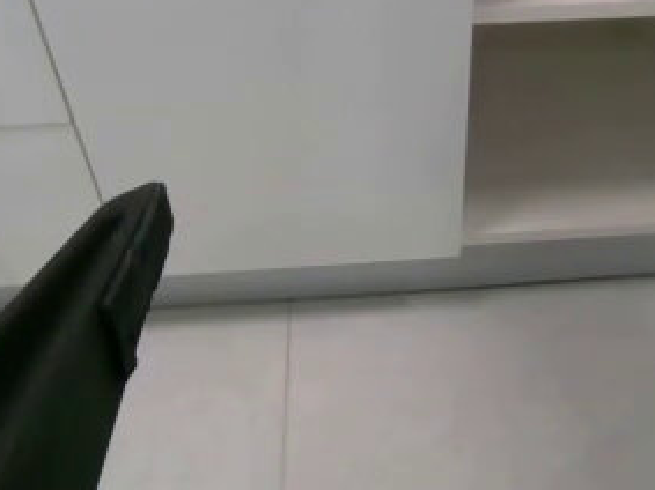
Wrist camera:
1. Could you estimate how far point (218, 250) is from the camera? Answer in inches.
33.6 inches
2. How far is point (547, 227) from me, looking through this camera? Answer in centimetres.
86.1 centimetres
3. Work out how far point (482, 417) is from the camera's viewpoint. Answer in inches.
32.4 inches
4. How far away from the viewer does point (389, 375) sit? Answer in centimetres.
87.2 centimetres
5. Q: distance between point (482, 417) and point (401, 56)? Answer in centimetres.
39.6 centimetres
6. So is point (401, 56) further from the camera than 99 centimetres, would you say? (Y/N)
N
